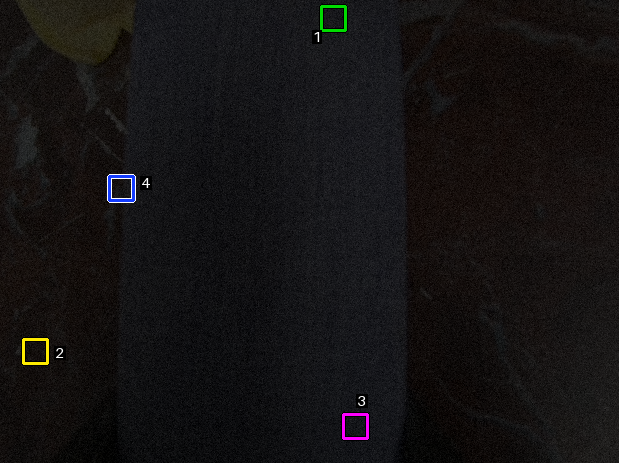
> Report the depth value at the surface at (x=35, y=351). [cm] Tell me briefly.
The surface at (x=35, y=351) sits 14.5 cm from the camera.
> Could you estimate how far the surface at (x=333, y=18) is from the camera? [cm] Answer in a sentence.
The camera is separated from the surface at (x=333, y=18) by 7.6 cm.
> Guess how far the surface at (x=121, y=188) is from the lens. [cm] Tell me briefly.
The camera depth at the surface at (x=121, y=188) is 13.5 cm.
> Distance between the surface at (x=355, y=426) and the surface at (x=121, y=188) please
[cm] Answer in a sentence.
A straight line from the surface at (x=355, y=426) to the surface at (x=121, y=188) would be 10.8 cm long.
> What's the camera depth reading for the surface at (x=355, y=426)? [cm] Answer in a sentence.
The surface at (x=355, y=426) has a depth from the camera of 7.5 cm.
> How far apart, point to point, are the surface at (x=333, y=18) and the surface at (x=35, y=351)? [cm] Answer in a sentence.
The estimated distance from the surface at (x=35, y=351) to the surface at (x=333, y=18) is 15.7 cm.
